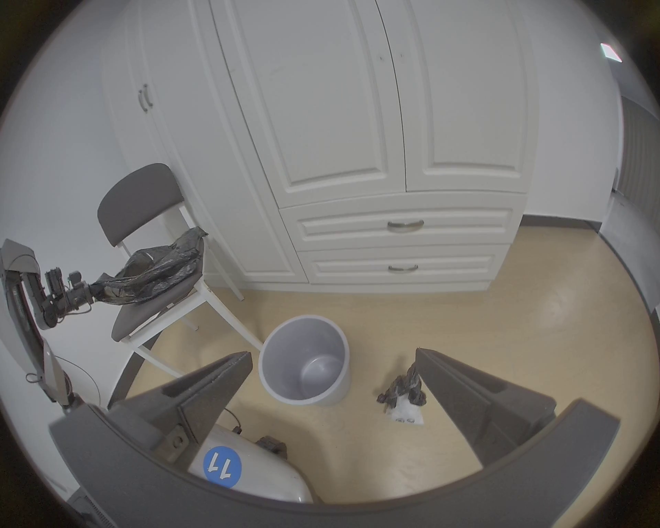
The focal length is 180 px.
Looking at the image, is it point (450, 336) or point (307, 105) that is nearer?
point (307, 105)

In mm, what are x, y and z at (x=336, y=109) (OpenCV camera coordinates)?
(16, -367, 340)

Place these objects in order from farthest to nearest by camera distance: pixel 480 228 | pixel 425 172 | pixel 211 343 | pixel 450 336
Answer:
pixel 211 343, pixel 450 336, pixel 480 228, pixel 425 172

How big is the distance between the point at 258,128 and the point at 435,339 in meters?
0.874

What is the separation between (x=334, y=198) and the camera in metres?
0.507

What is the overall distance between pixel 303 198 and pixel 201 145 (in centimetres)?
39.7

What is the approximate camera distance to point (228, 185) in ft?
1.742

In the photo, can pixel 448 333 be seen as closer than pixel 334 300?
Yes

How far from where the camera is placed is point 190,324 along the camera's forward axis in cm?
80.0

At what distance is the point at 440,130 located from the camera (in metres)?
0.319

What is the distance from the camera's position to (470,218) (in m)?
0.439

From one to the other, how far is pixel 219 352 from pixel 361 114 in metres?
1.022

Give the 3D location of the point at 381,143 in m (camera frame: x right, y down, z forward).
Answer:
(0.127, -0.296, 0.378)

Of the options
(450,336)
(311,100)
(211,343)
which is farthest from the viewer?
(211,343)

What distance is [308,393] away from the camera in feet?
1.669

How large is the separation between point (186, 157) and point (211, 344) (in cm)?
82.3

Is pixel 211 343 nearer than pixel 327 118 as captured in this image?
No

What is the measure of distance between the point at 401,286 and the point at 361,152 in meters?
0.528

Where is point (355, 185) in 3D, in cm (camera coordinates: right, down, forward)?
(7.3, -21.9, 46.5)

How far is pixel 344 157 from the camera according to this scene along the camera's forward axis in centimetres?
42.1

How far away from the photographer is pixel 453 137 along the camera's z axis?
31.9cm

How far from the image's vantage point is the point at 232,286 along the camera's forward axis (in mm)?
869

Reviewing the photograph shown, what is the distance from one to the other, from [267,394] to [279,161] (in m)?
0.761
